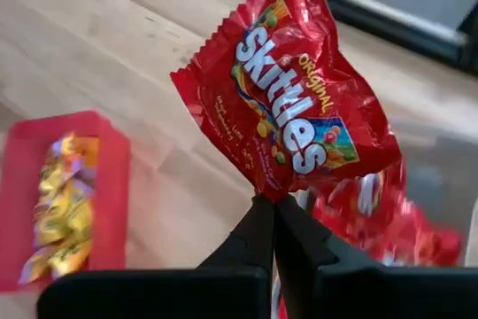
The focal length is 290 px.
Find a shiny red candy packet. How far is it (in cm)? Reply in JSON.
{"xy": [283, 106], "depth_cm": 9.2}
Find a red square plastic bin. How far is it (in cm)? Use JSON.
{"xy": [32, 134], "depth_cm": 34.3}
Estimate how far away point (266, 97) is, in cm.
9.5
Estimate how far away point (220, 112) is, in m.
0.103
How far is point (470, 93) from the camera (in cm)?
30.2
